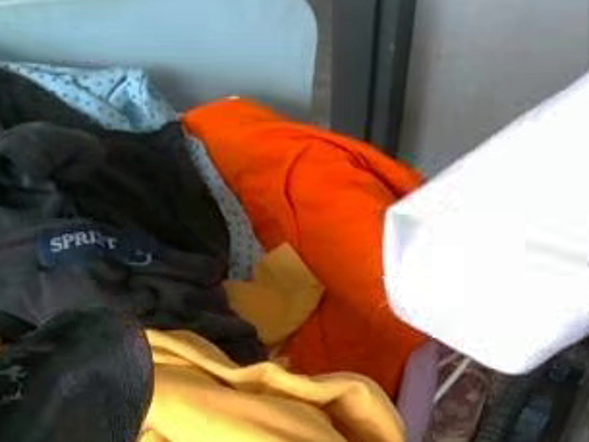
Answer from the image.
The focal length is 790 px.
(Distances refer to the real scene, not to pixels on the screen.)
I'm wondering how far the spot at <282, 97> is from the spot at <427, 109>.
47.5 centimetres.

The spot at <298, 203> — depth?
42.6 centimetres.

From the camera, how far is the spot at <282, 97>?
50.8 centimetres.

The spot at <66, 305> or the spot at <53, 24>, which one's closer?
The spot at <66, 305>.

Give the 3D distance separating the spot at <66, 305> and the spot at <298, 203>.
15.1 centimetres.

